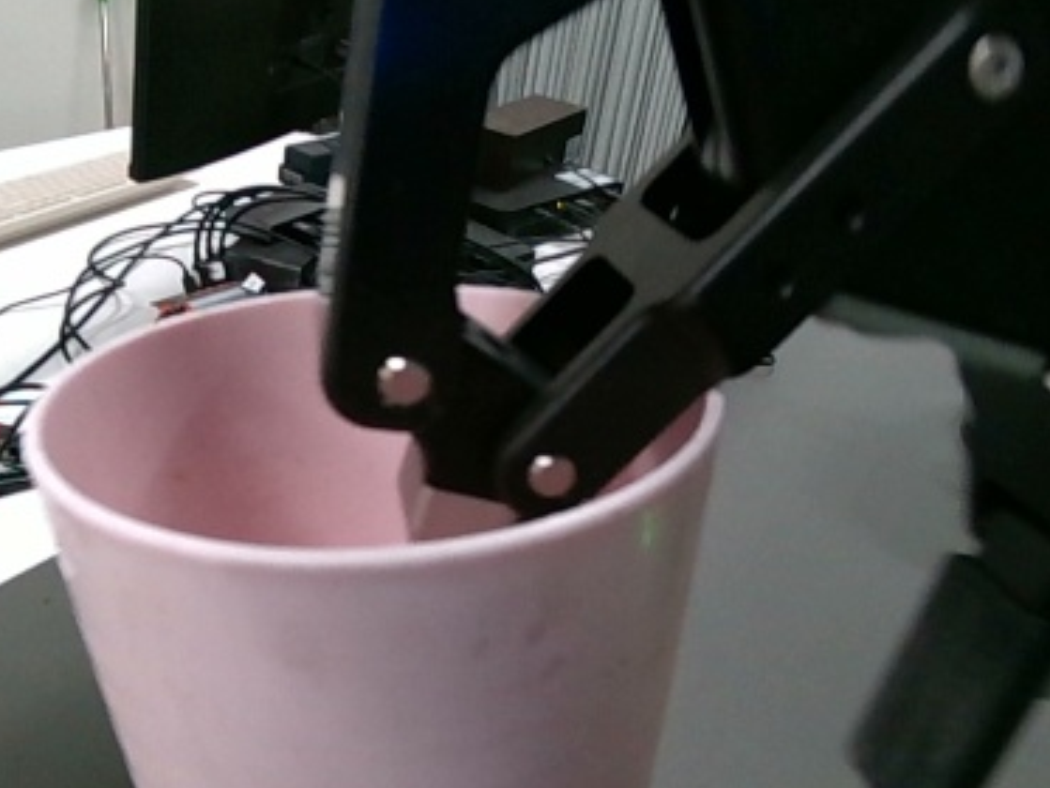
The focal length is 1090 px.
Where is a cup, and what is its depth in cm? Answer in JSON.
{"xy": [392, 738], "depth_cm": 9.1}
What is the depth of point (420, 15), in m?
0.095
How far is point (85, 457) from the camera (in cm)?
10.9
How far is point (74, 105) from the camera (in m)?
2.573
